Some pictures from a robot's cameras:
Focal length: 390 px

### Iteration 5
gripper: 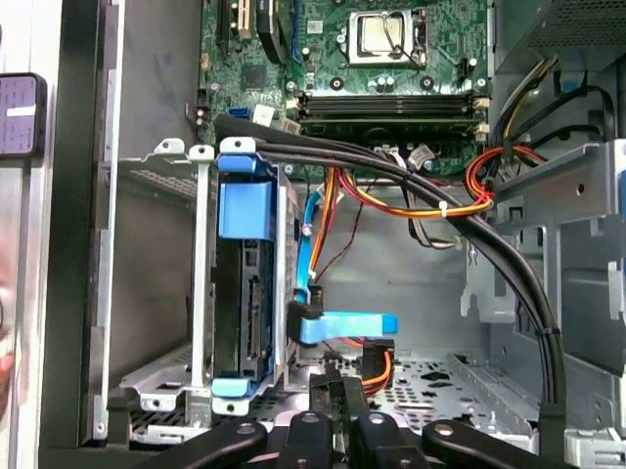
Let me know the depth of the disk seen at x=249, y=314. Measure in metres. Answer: 0.189m.
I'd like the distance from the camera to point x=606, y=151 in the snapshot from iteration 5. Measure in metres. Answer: 0.176m.
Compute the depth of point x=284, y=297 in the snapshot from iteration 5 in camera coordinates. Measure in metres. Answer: 0.196m.

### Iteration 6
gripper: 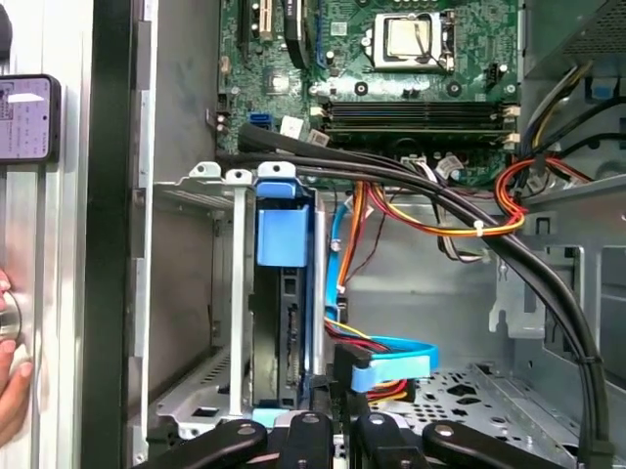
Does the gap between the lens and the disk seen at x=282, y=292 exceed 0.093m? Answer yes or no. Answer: Yes.
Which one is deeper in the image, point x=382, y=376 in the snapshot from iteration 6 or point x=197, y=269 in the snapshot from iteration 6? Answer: Point x=197, y=269 in the snapshot from iteration 6.
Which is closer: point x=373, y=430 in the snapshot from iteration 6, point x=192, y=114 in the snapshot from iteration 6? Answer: Point x=373, y=430 in the snapshot from iteration 6.
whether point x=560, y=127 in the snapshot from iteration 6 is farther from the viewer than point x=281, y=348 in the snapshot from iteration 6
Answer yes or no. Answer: Yes.
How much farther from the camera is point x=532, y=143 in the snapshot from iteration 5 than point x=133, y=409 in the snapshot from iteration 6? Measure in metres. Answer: 0.149m.
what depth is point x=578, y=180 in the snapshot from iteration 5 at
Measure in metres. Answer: 0.197m.
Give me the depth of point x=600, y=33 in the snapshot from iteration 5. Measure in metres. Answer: 0.271m.
